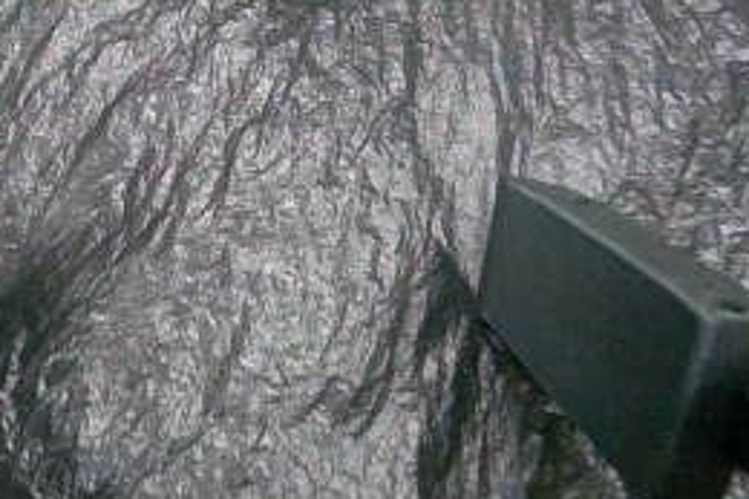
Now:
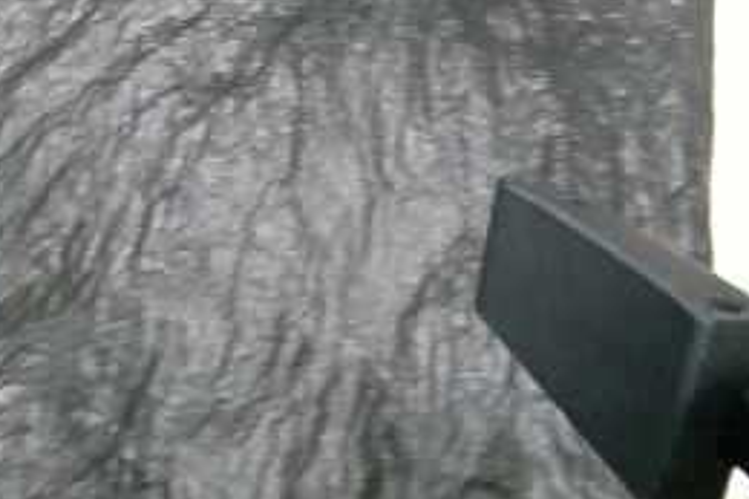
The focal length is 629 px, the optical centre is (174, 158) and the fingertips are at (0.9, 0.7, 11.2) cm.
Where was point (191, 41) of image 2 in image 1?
out of view
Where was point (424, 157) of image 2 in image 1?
[571, 87]
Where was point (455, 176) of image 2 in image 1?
[612, 110]
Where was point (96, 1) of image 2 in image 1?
out of view
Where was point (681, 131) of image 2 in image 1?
out of view
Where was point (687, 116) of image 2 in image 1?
out of view
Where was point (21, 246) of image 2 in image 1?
[76, 181]
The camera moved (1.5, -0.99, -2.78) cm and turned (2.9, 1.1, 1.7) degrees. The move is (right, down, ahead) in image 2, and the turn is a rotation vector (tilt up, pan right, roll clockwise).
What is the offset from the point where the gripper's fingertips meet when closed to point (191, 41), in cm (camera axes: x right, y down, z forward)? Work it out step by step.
Same point in image 1: out of view, so can't triangulate
Depth ≈ 17.3 cm
Right of the camera = (x − centre x) × depth ÷ focal length = (191 − 174) × 17.3 ÷ 629 = 0.5 cm
Down from the camera = (y − centre y) × depth ÷ focal length = (41 − 158) × 17.3 ÷ 629 = -3.2 cm
From the fingertips = (right, down, depth) − fingertips = (0.5, -3.2, 17.3) − (0.9, 0.7, 11.2) = (-0.4, -3.9, 6.1) cm
If I closed now, would that point be between the fingertips? no
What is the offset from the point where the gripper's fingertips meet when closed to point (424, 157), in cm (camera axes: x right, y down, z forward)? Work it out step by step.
Same point in image 1: (571, 87)
Lens distortion: small
Without the rotation = (571, 87) rotated by (-2.9, -1.1, -1.7) degrees = (551, 108)
Disparity in x = 551 − 424 = 127 px
Pixels from centre = 551 − 174 = 377 px
Depth = (focal length × move right − pixels from centre × move ahead) ÷ disparity = (629 × 1.5 − 377 × (-2.78)) ÷ 127 = (943.5 − (-1048.06)) ÷ 127 = 1991.56 ÷ 127 = 15.7 cm
Right of the camera = (x − centre x) × depth ÷ focal length = (424 − 174) × 15.7 ÷ 629 = 6.2 cm
Down from the camera = (y − centre y) × depth ÷ focal length = (157 − 158) × 15.7 ÷ 629 = 0.0 cm
From the fingertips = (right, down, depth) − fingertips = (6.2, 0.0, 15.7) − (0.9, 0.7, 11.2) = (5.3, -0.7, 4.5) cm
If I closed now, would that point be between the fingertips? no
